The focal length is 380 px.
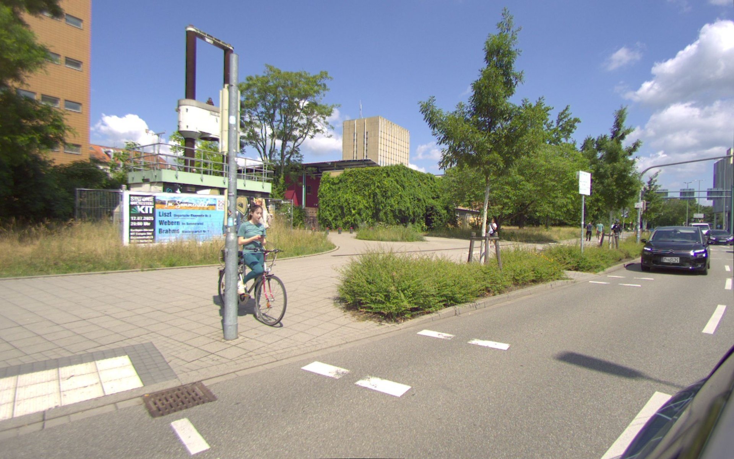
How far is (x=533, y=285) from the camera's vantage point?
28.7 ft

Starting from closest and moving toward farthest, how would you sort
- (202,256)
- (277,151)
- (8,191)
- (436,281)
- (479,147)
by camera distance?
(436,281) < (479,147) < (202,256) < (8,191) < (277,151)

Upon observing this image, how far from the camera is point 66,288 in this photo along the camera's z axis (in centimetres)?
702

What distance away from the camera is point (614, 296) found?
26.9 ft

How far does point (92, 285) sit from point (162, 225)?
5.22m

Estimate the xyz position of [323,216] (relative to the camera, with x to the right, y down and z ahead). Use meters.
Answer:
(-3.69, -0.78, 36.28)

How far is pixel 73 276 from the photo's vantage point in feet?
26.3

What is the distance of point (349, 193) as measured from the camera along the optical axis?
1401 inches

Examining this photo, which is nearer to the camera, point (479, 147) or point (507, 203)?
point (479, 147)

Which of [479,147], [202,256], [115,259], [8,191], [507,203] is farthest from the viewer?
[507,203]

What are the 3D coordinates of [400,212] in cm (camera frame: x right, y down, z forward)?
(331, -104, 3295)

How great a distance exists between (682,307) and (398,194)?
85.7 feet

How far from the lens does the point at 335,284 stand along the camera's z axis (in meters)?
8.39

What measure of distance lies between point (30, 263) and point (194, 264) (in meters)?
3.35

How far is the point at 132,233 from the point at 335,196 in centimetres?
2501

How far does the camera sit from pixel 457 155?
9.66 meters

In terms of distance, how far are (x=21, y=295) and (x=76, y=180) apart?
1559cm

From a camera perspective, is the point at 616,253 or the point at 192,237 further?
the point at 616,253

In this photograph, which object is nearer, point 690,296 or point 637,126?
point 690,296

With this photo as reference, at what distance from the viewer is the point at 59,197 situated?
1728cm

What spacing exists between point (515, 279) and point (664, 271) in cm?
801

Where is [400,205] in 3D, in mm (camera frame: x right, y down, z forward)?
(3282, -1622, 32657)

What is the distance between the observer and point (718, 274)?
482 inches
